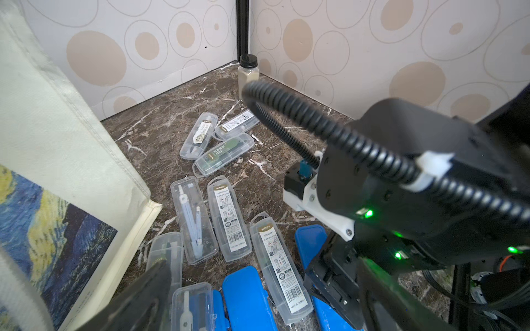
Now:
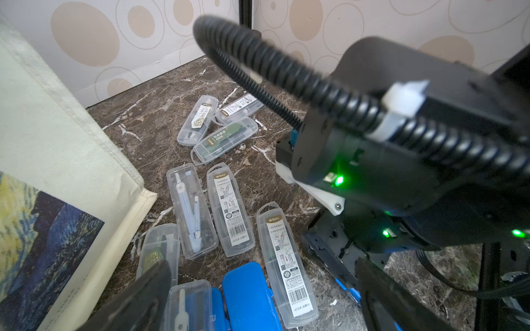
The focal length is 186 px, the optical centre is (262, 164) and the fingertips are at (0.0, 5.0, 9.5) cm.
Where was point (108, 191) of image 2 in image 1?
[121, 202]
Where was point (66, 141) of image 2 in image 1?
[91, 160]
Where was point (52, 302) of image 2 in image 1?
[73, 301]
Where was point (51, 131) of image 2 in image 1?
[80, 153]
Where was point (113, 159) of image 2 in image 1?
[126, 174]
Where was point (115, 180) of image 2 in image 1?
[127, 192]
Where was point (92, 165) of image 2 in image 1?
[109, 180]
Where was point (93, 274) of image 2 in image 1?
[105, 278]
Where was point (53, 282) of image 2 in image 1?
[76, 283]
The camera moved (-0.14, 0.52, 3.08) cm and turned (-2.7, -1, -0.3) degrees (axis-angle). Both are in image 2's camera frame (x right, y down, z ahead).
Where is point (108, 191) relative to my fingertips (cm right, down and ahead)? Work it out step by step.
Same point in image 1: (121, 202)
Lens distortion: small
With the camera's turn undone = (121, 202) rotated by (2.7, 1, 0.3) degrees = (127, 192)
Parallax in x = 127 - 108 = 19 px
Pixels from centre = 127 - 262 = -135 px
Depth = (focal length · move right - pixels from centre · move ahead) / parallax = (186 · (-0.14) - (-135) · 3.08) / 19 = (-26.04 - (-415.8)) / 19 = 389.76 / 19 = 20.5 cm
Right of the camera ≈ -17.0 cm
Down from the camera ≈ 2.7 cm
Offset = (right, down, depth) - fingertips = (-17.0, 2.7, 20.5) - (0.0, 5.0, 9.5) = (-17.0, -2.3, 11.0) cm
Between the fingers? no
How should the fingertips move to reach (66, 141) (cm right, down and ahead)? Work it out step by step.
Same point in image 1: (91, 160)
Lens distortion: small
With the camera's turn undone = (91, 160) rotated by (2.7, 1, 0.3) degrees = (97, 150)
Parallax in x = 97 - 66 = 31 px
Pixels from centre = 97 - 262 = -165 px
Depth = (focal length · move right - pixels from centre · move ahead) / parallax = (186 · (-0.14) - (-165) · 3.08) / 31 = (-26.04 - (-508.2)) / 31 = 482.16 / 31 = 15.6 cm
Right of the camera ≈ -16.6 cm
Down from the camera ≈ -1.8 cm
Offset = (right, down, depth) - fingertips = (-16.6, -1.8, 15.6) - (0.0, 5.0, 9.5) = (-16.6, -6.8, 6.1) cm
Between the fingers? no
